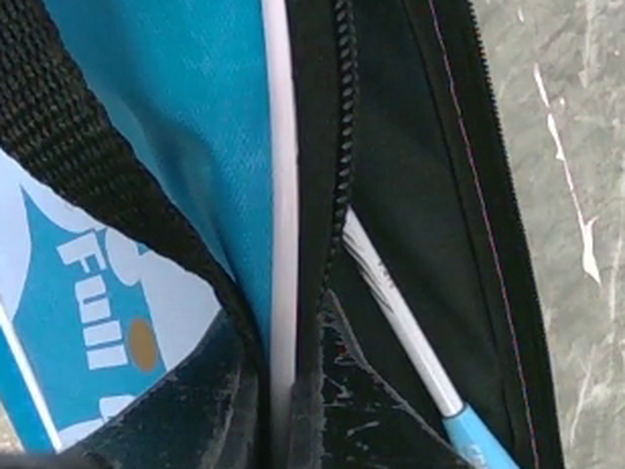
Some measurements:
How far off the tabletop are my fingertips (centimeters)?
21.6 centimeters.
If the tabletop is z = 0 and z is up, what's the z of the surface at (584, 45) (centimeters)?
0.0 centimeters.
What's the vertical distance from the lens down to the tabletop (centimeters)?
35.6 centimeters.
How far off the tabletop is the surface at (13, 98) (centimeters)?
21.5 centimeters.
